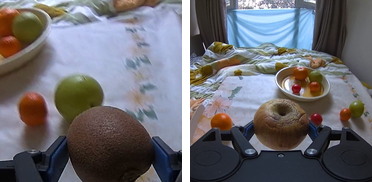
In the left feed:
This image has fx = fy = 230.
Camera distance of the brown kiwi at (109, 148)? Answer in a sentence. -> In camera coordinates, the brown kiwi at (109, 148) has a depth of 11.0 centimetres.
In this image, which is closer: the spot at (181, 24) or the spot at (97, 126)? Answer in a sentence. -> Between the spot at (181, 24) and the spot at (97, 126), the one that comes first in depth is the spot at (97, 126).
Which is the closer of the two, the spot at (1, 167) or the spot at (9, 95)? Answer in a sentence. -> Of the spot at (1, 167) and the spot at (9, 95), the shallower in depth is the spot at (1, 167).
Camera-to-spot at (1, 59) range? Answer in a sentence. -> Along the camera's viewing axis, the spot at (1, 59) is 35.0 centimetres out.
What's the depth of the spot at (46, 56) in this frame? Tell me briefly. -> The depth of the spot at (46, 56) is 35.2 centimetres.
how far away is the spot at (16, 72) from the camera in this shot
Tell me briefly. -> The spot at (16, 72) is at a depth of 33.1 centimetres.
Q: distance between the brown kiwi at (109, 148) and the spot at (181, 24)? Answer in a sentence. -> The direct distance between the brown kiwi at (109, 148) and the spot at (181, 24) works out to 33.0 centimetres.
